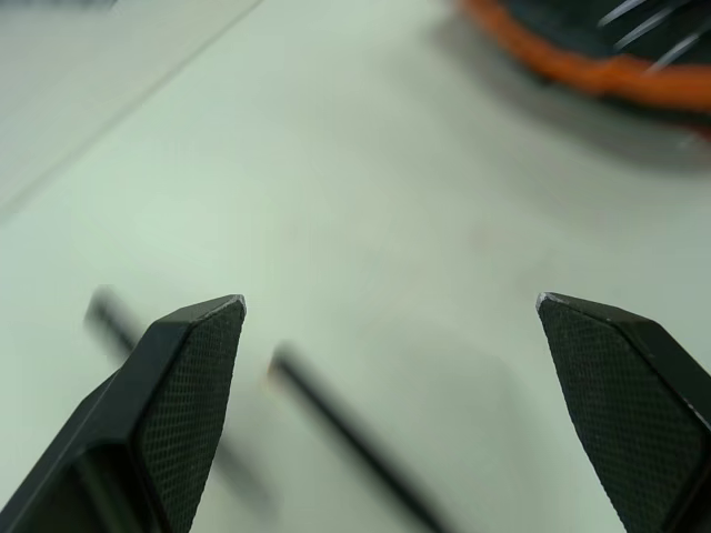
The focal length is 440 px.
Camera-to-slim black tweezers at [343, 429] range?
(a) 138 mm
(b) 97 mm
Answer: a
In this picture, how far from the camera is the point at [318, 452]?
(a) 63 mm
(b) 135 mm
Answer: b
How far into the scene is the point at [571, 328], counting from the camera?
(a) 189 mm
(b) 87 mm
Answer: b
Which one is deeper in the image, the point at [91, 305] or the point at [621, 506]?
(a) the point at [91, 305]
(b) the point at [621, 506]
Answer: a
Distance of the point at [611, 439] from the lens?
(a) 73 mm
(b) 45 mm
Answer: a
